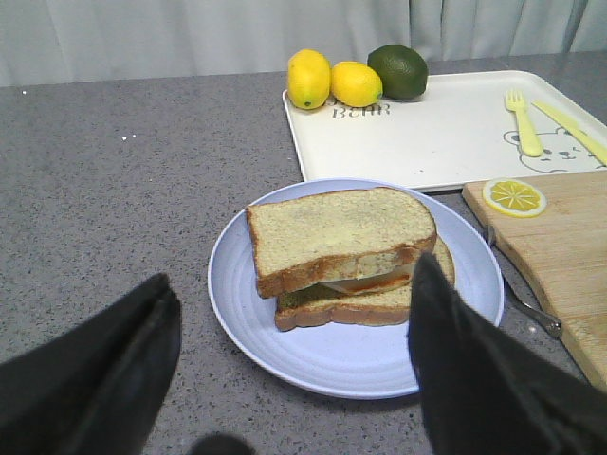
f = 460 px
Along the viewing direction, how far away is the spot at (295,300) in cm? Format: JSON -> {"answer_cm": 34}
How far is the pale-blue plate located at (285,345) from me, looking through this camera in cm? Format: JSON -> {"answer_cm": 34}
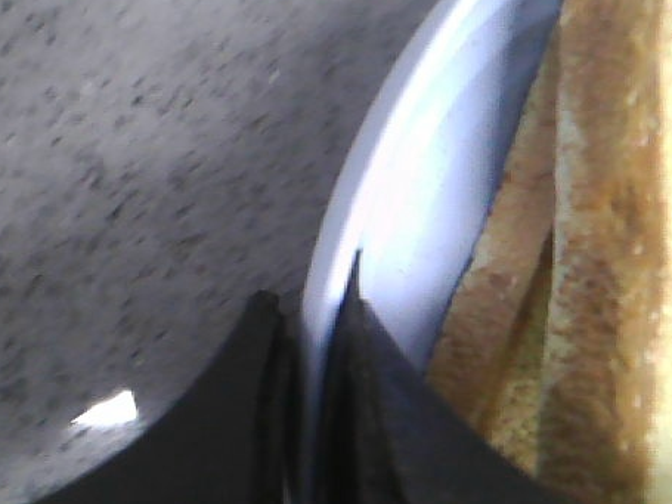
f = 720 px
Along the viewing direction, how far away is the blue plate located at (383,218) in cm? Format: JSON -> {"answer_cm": 14}
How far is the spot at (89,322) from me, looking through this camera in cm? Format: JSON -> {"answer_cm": 18}
